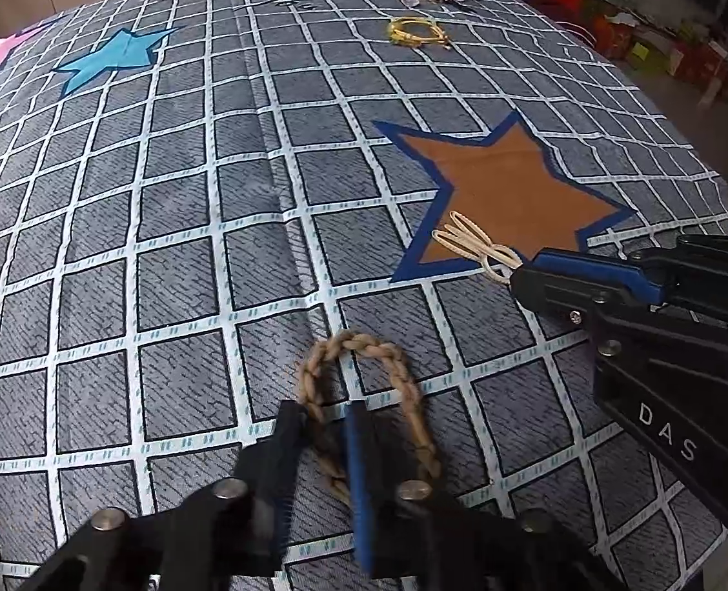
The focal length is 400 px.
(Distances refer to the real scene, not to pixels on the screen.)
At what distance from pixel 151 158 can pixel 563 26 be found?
5.316 feet

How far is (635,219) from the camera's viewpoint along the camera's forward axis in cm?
19.9

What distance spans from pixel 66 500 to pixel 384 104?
0.830 feet

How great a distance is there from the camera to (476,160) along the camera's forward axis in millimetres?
202

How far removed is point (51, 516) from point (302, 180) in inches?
7.07

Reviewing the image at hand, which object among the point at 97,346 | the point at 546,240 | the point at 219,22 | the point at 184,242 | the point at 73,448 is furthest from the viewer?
the point at 219,22

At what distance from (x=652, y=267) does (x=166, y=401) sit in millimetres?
184

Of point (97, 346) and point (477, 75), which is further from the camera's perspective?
point (477, 75)

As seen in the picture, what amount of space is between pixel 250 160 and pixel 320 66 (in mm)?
110

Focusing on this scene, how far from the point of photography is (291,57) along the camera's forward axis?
0.244 m

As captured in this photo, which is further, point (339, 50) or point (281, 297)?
point (339, 50)

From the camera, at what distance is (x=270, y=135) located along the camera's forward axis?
196mm

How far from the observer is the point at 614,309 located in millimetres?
105

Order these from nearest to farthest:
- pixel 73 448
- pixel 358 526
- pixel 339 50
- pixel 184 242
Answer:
pixel 358 526 → pixel 73 448 → pixel 184 242 → pixel 339 50

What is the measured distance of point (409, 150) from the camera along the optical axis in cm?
20.0

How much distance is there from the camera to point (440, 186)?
0.188m

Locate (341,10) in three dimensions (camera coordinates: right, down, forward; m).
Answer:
(-0.014, -0.268, 0.305)

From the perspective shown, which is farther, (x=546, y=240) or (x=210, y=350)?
(x=546, y=240)

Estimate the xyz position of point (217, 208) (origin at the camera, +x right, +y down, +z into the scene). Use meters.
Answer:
(-0.065, -0.040, 0.167)

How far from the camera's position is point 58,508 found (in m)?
0.096

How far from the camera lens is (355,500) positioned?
0.268 ft

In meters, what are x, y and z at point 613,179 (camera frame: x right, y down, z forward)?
(0.165, -0.076, 0.216)
